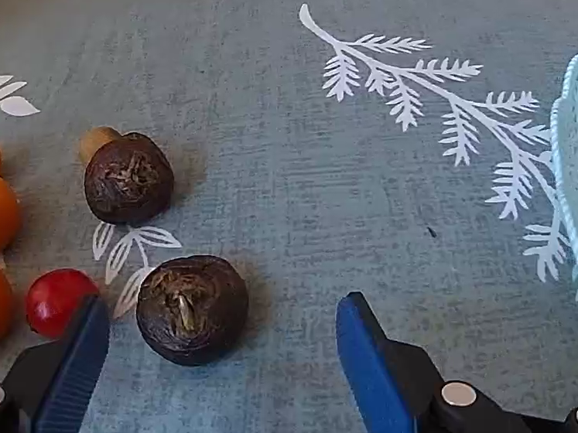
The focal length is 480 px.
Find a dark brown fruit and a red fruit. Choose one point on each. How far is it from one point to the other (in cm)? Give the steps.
Dark brown fruit: at (191, 303), depth ≈ 15.2 cm
Red fruit: at (58, 292), depth ≈ 16.6 cm
Offset across the image ≈ 5.0 cm
Depth offset = 16.6 - 15.2 = 1.4 cm
Straight-line distance = √(offset across the image² + depth offset²) = √(5.0² + 1.4²) = 5.2 cm
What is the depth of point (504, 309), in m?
0.15
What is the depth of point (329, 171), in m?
0.21
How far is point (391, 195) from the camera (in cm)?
19.4
